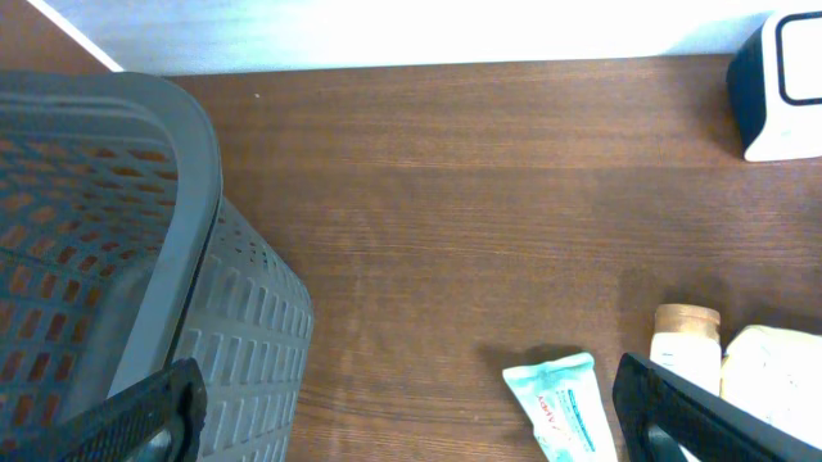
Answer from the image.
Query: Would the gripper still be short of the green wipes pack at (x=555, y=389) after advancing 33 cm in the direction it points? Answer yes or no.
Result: No.
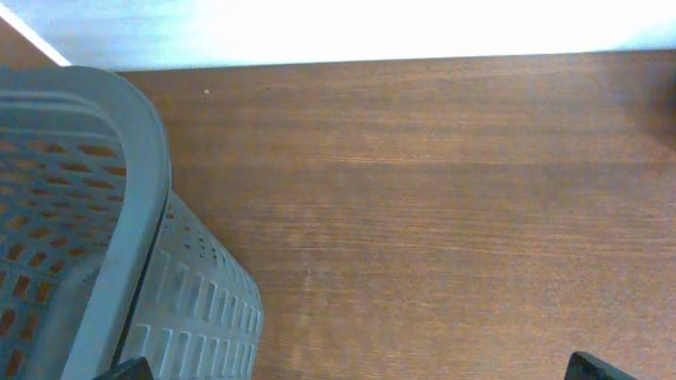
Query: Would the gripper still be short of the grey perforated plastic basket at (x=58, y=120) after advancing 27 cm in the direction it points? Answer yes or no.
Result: No.
